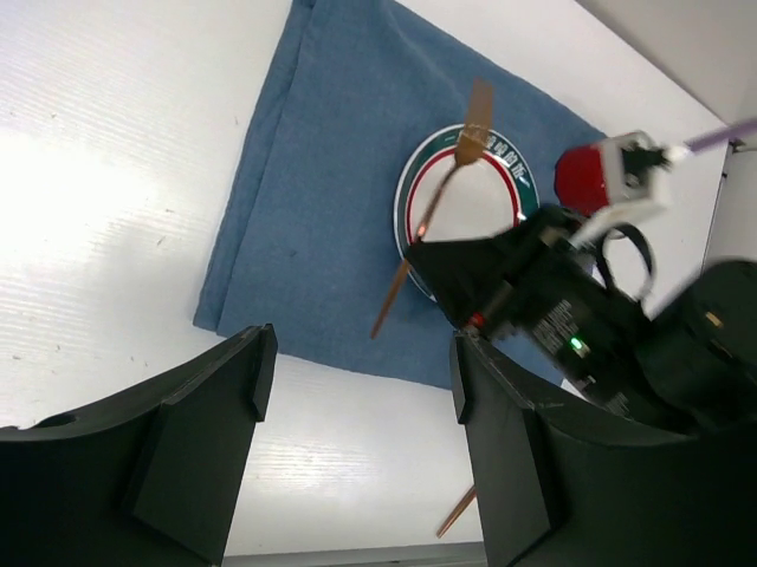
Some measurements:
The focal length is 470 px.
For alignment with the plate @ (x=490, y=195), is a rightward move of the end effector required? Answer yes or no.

Yes.

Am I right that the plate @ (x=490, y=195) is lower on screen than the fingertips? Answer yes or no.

No.

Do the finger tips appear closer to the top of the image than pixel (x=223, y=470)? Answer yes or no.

Yes.

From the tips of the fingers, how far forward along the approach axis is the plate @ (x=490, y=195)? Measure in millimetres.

338 mm.

